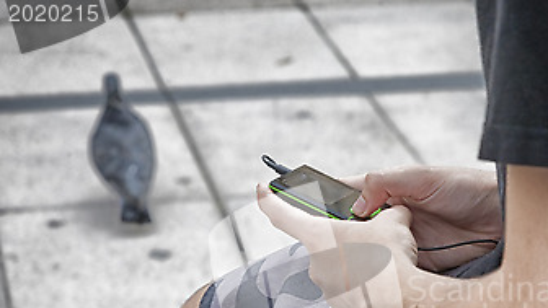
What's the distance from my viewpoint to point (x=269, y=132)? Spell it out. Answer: three hundred forty-six centimetres
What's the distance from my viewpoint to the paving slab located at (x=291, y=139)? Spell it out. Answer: three hundred forty-three centimetres
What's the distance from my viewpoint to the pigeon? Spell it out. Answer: three hundred eleven centimetres
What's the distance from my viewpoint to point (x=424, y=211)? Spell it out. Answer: one hundred eighty-seven centimetres
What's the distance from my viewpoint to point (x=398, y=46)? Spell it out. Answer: three hundred ninety-six centimetres
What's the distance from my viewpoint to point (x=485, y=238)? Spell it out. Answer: one hundred eighty-eight centimetres
